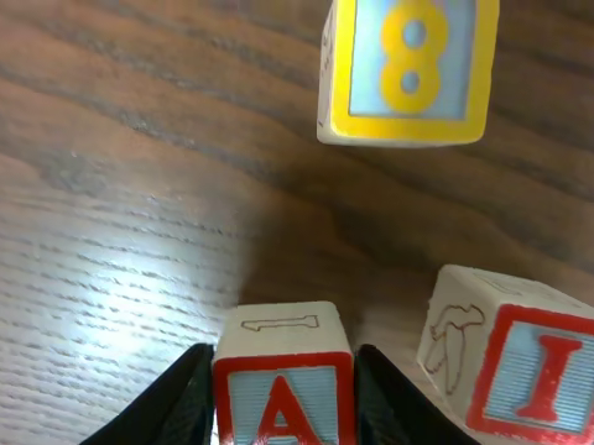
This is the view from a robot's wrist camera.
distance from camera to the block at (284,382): 82 mm
